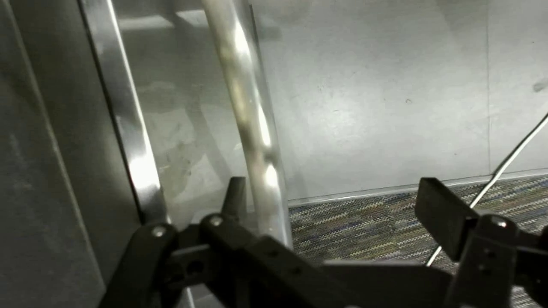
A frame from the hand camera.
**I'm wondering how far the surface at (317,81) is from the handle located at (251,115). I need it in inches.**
About 30.9 in

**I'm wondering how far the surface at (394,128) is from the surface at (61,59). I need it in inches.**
About 37.6 in

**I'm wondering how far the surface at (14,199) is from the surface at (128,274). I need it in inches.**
About 2.9 in

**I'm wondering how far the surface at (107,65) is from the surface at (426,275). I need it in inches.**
About 6.4 in

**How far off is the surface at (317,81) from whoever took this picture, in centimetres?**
About 94.1 cm

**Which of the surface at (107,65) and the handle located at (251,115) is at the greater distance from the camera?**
The handle located at (251,115)

